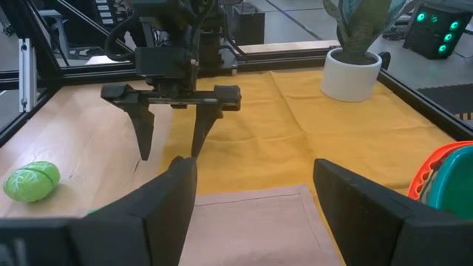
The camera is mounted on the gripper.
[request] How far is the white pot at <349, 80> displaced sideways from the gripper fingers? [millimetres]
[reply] right by 196 mm
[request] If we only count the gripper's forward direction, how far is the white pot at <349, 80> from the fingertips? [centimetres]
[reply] approx. 34.5 cm
